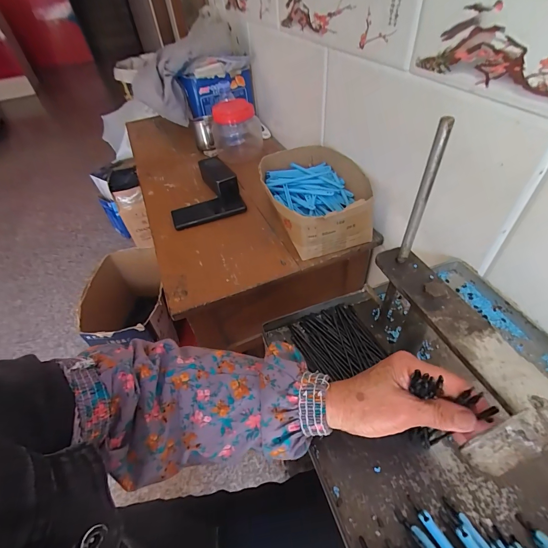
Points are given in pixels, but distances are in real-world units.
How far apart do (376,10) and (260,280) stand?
44.4 centimetres

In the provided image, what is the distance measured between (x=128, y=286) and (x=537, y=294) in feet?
2.75

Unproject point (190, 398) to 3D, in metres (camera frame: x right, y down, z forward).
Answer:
(-0.076, 0.113, 0.282)

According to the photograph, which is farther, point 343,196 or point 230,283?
point 343,196

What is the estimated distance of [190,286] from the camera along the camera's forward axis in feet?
1.83

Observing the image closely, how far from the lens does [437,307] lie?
0.28 metres

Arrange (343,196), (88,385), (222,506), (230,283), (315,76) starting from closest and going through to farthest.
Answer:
(88,385), (222,506), (230,283), (343,196), (315,76)

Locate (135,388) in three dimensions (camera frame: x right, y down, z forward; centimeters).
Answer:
(-11.9, 9.8, 26.8)

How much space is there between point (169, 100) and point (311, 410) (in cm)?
89.0

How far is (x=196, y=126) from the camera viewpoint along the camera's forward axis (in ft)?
2.74

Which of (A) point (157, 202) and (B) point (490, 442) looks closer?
(B) point (490, 442)

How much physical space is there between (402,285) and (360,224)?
0.844 ft

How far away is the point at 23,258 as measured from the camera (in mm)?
1550

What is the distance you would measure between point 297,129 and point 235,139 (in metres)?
0.21

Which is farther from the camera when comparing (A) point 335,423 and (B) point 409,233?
(B) point 409,233

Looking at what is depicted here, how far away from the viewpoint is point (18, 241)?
165.1 centimetres

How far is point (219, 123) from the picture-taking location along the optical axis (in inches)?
31.48

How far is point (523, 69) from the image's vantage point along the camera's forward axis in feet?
1.00

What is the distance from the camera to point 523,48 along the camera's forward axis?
0.992ft

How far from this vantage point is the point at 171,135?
0.95m

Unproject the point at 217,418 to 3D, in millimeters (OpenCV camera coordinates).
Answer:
(-51, 130, 279)

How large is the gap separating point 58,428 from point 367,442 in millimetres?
269

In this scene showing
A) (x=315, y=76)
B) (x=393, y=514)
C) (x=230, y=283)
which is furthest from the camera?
(x=315, y=76)
